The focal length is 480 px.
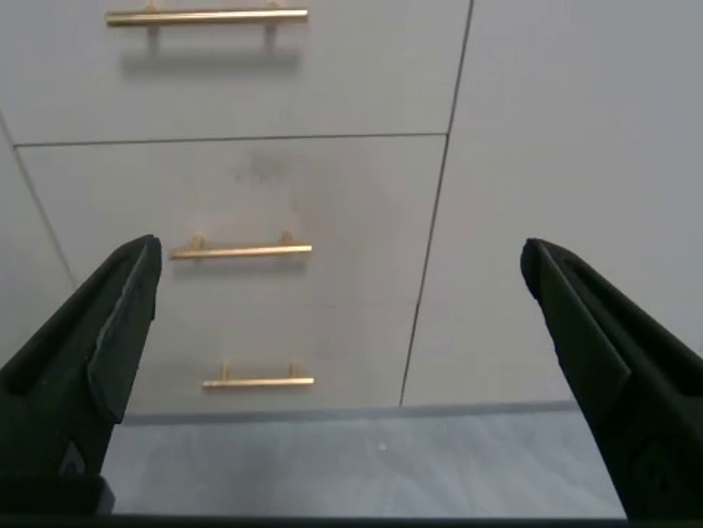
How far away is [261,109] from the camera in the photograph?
44.0 cm

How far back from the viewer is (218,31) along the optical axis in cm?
38.8

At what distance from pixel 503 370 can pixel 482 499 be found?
200 millimetres

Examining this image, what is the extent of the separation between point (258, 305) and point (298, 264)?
89 mm

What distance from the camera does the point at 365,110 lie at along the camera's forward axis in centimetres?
45.7

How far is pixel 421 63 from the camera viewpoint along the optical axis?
0.435 m

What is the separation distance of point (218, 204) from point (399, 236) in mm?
212

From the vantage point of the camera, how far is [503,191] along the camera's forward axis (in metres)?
0.548

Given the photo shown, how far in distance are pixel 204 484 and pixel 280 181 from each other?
521mm

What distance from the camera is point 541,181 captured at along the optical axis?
546mm

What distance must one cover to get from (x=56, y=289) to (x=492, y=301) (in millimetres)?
571

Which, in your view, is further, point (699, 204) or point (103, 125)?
point (699, 204)

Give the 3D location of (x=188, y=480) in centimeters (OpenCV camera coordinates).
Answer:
(-26.0, 34.4, 73.7)

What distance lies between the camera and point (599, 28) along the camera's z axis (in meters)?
0.436

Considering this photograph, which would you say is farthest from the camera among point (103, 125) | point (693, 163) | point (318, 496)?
point (318, 496)

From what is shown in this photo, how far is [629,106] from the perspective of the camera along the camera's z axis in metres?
0.496

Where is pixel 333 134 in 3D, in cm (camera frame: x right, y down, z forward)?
(-1.9, -12.7, 46.8)

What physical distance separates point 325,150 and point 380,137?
5.5 centimetres

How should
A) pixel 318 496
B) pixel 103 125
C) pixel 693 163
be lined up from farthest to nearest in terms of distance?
pixel 318 496 → pixel 693 163 → pixel 103 125

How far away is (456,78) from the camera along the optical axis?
1.471 ft

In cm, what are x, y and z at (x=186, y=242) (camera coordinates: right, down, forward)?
(-19.0, -2.5, 53.4)

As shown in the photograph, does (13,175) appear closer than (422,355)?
Yes

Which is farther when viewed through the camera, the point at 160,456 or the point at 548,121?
the point at 160,456
